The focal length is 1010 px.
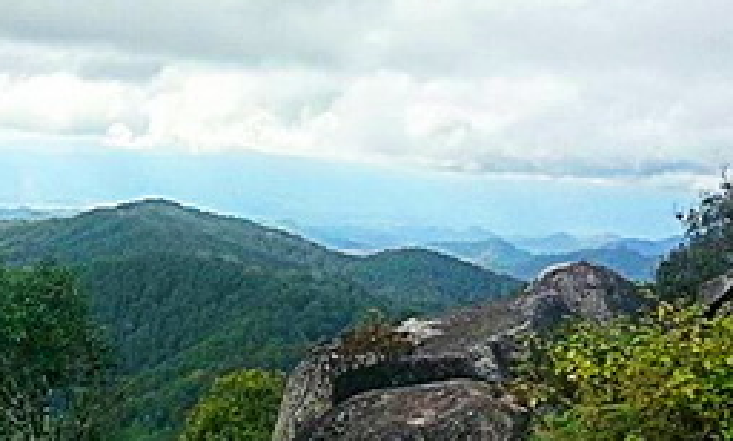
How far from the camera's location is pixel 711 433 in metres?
9.60

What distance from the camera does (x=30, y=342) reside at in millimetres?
31151

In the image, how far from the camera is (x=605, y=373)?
1022 cm

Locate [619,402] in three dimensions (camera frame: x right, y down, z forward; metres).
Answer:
(2.32, 1.72, 9.96)

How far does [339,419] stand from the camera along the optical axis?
1218cm

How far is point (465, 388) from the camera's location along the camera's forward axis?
40.9ft

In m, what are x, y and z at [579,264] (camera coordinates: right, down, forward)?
(4.30, 0.94, 21.97)

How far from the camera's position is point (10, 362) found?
30.5 m

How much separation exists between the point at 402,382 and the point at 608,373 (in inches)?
194

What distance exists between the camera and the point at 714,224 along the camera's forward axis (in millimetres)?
64692

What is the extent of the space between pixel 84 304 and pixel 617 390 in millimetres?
26075

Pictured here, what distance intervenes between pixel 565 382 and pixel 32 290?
23415 mm

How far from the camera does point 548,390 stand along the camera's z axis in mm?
10961

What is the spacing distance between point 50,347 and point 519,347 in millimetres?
19982

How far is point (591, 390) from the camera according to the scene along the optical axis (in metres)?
10.1

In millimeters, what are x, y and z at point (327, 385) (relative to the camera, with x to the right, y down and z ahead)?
(-715, 2938, 17976)
